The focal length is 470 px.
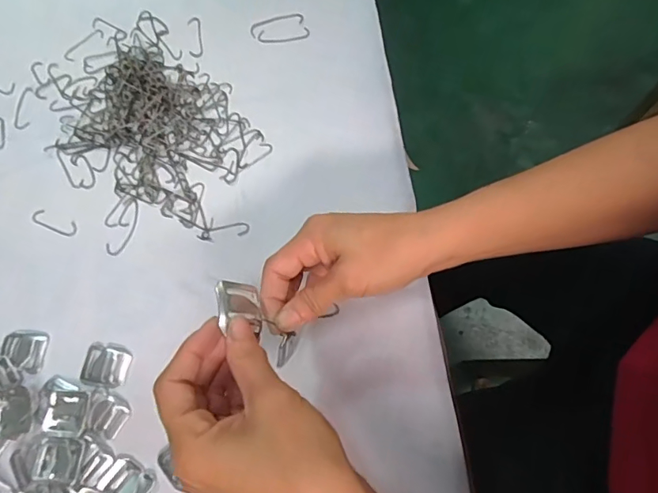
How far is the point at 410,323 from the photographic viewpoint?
36.9 centimetres

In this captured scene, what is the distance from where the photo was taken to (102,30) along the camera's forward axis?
476 millimetres

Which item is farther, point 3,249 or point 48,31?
point 48,31

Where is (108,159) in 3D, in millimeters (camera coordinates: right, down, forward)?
(-192, -77, 436)

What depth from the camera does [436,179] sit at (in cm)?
128.2

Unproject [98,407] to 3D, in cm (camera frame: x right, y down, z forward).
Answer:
(-17.4, 12.2, 37.5)

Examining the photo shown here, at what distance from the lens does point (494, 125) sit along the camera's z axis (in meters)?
1.313

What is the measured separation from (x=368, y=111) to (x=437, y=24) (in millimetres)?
1168

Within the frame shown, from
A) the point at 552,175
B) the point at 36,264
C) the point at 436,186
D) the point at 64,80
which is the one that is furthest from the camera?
the point at 436,186

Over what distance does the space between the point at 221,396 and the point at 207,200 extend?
195 mm

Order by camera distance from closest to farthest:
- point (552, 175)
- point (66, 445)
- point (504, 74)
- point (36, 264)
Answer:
point (552, 175) → point (66, 445) → point (36, 264) → point (504, 74)

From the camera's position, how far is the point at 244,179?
0.418 m

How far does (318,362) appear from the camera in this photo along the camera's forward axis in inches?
14.58

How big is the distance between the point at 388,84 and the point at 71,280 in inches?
12.69

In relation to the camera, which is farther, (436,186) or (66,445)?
(436,186)

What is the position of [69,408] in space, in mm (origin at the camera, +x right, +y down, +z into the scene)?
(-194, 122, 375)

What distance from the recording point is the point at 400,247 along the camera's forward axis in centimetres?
26.9

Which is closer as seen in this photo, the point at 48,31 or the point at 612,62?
the point at 48,31

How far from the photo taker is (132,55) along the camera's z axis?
0.458 metres

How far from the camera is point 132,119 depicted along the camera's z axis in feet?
1.445

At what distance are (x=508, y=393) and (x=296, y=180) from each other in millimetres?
301

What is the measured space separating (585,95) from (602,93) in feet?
0.160

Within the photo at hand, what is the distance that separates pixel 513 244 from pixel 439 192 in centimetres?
100.0
